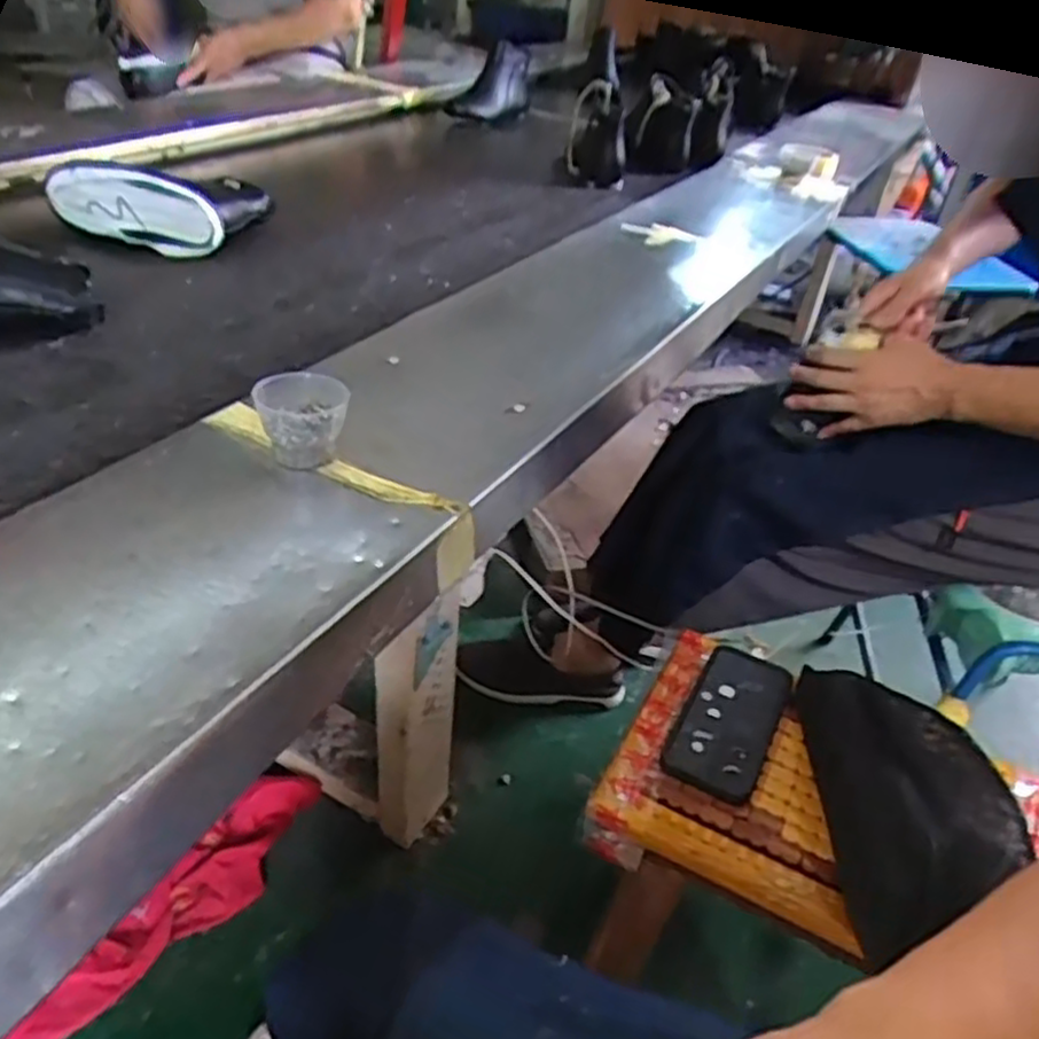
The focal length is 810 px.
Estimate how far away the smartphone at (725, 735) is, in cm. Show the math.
Edges: (758, 658), (701, 790)
True size across the line of sight ≈ 13.2 cm
Apparent size = sqrt((758 - 701)^2 + (790 - 658)^2) = 144 px
Depth = focal length * true size / apparent size = 810 * 13.2 / 144 = 74.2 cm
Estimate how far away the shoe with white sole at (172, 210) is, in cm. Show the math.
Edges: (44, 184), (270, 213)
True size across the line of sight ≈ 28.8 cm
Apparent size = sqrt((270 - 44)^2 + (213 - 184)^2) = 228 px
Depth = focal length * true size / apparent size = 810 * 28.8 / 228 = 102.3 cm
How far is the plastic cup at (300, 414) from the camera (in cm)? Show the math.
Edges: (250, 394), (351, 395)
True size across the line of sight ≈ 7.2 cm
Apparent size = sqrt((351 - 250)^2 + (395 - 394)^2) = 101 px
Depth = focal length * true size / apparent size = 810 * 7.2 / 101 = 57.7 cm
